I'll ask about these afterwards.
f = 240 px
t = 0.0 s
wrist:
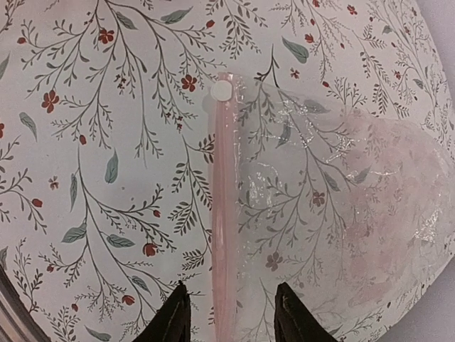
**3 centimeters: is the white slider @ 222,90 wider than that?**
No.

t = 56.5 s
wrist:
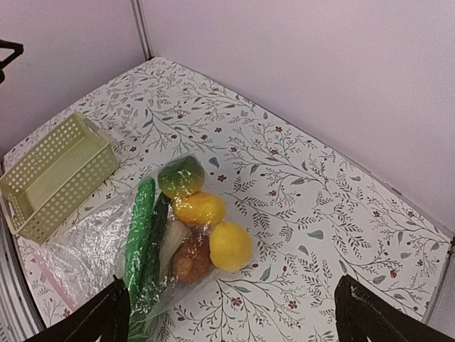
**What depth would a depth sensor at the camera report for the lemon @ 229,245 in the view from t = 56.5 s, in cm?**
32.9 centimeters.

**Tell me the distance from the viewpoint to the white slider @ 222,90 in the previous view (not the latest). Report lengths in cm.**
18.5 centimeters.

